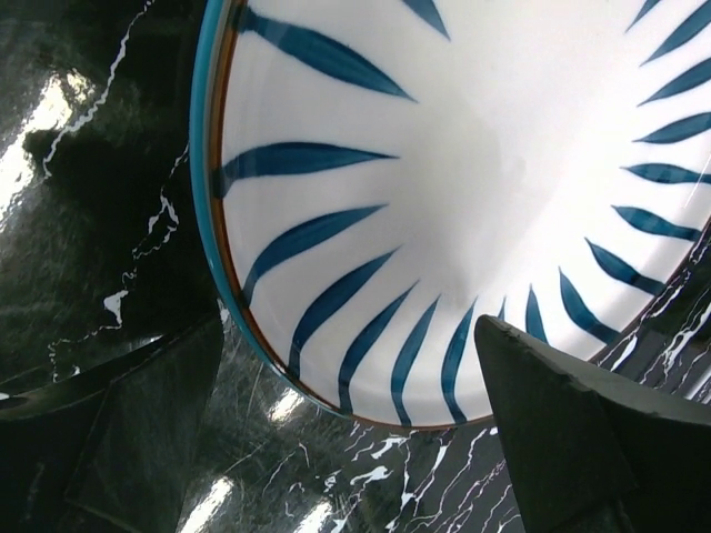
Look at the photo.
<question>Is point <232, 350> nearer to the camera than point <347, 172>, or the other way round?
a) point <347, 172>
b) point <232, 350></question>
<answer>a</answer>
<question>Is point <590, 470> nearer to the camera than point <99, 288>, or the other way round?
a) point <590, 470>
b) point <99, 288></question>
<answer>a</answer>
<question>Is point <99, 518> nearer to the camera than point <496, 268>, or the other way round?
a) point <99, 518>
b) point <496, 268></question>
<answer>a</answer>
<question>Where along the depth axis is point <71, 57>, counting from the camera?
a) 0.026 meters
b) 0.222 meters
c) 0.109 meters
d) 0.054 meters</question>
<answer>c</answer>
